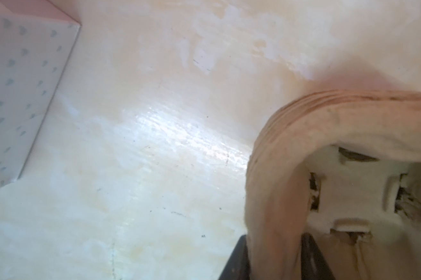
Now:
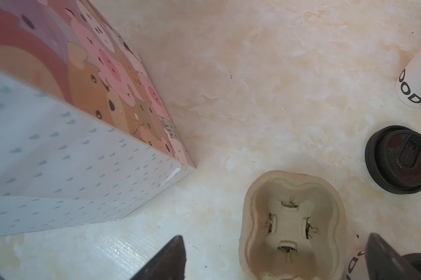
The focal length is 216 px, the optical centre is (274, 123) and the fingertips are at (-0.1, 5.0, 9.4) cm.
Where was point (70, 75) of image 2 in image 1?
out of view
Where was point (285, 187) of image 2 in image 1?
[382, 153]
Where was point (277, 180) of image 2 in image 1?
[360, 138]
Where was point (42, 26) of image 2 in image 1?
out of view
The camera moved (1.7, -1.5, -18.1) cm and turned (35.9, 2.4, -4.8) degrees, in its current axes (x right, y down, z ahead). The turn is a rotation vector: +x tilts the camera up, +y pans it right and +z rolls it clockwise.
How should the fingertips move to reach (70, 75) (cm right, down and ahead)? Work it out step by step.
Same point in image 1: out of view, so can't triangulate
Depth ≈ 11.9 cm
Right of the camera ≈ -11.3 cm
Down from the camera ≈ -2.5 cm
From the fingertips = (right, down, depth) − fingertips = (-11.3, -2.5, 11.9) − (-0.1, 5.0, 9.4) = (-11.2, -7.5, 2.5) cm
Between the fingers? no
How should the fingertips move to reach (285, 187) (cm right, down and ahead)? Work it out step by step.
Same point in image 1: (382, 153)
Lens distortion: small
Without the rotation = (382, 153) rotated by (-35.9, -2.4, 4.8) degrees = (399, 341)
Disparity in y = 341 − 187 = 154 px
Pixels from centre = 341 − 123 = 218 px
Depth = (focal length × move down − pixels from centre × move ahead) ÷ disparity = (216 × (-1.5) − 218 × (-18.1)) ÷ 154 = (-324 − (-3945.8)) ÷ 154 = 3621.8 ÷ 154 = 23.5 cm
Right of the camera ≈ 1.2 cm
Down from the camera ≈ 6.5 cm
From the fingertips = (right, down, depth) − fingertips = (1.2, 6.5, 23.5) − (-0.1, 5.0, 9.4) = (1.3, 1.5, 14.1) cm
Between the fingers? no
